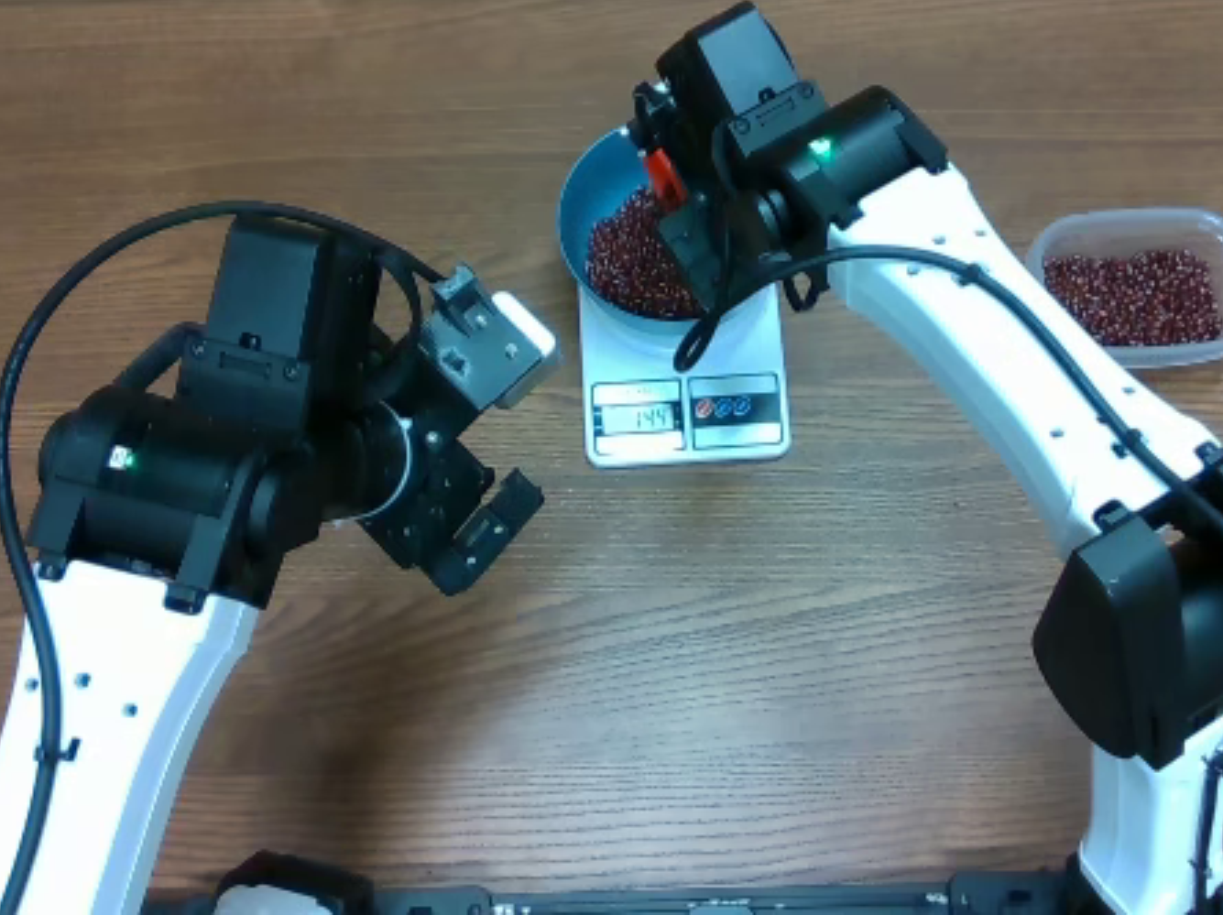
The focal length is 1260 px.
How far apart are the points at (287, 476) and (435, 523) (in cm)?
15.8
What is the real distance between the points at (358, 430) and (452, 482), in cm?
6.4
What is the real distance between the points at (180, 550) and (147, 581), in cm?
1.4
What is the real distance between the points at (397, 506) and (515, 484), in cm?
5.6
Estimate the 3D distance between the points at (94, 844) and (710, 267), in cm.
46.4
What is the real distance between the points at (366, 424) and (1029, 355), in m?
0.277
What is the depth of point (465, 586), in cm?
60.1
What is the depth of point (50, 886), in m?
0.384
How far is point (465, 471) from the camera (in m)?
0.579
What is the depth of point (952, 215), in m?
0.538
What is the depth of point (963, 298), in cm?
51.9
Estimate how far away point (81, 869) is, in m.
0.386
